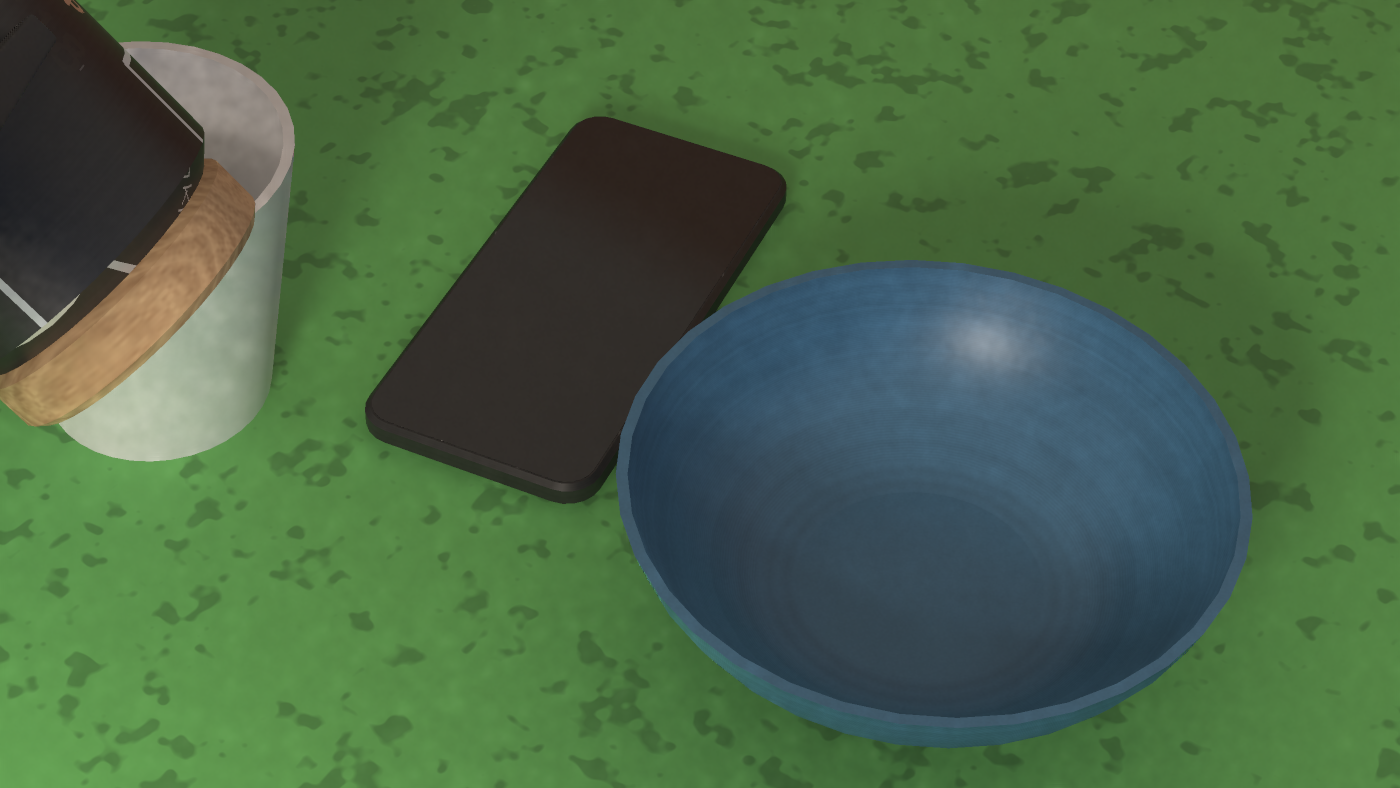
the bowl at (933, 501) depth (from camera): 0.770 meters
the phone at (575, 308) depth: 0.814 meters
camera range to the spot at (943, 469): 0.777 meters
